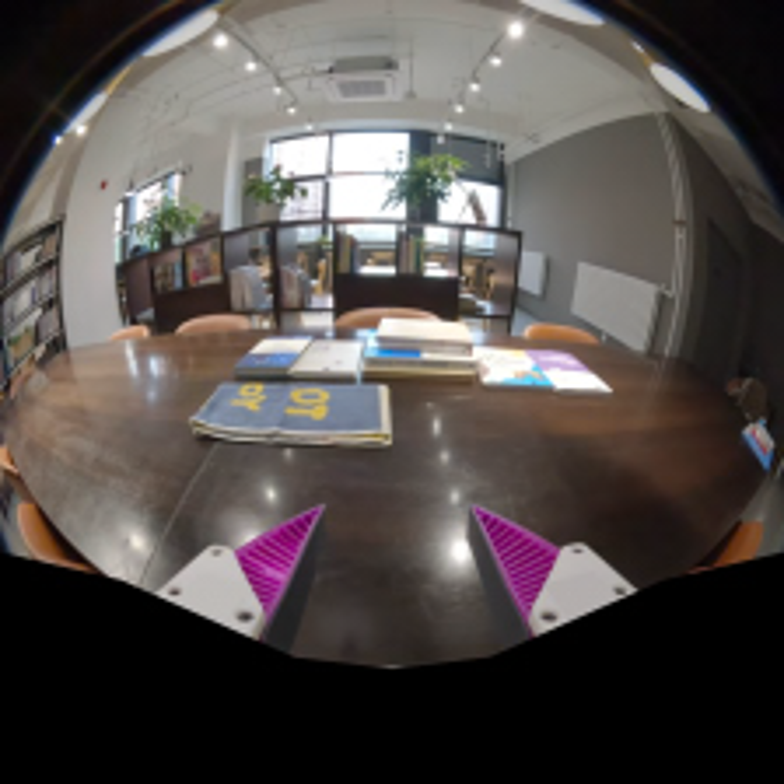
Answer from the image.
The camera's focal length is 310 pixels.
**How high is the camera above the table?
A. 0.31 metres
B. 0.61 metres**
A

